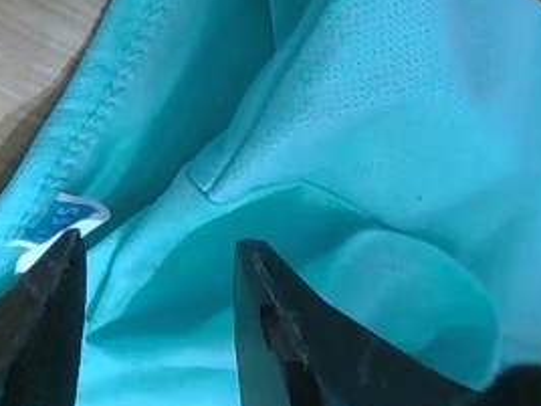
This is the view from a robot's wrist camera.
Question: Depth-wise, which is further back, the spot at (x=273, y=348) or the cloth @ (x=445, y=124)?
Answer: the cloth @ (x=445, y=124)

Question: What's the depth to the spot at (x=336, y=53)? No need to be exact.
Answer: 150 millimetres

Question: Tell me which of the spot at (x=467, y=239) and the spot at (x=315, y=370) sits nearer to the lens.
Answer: the spot at (x=315, y=370)

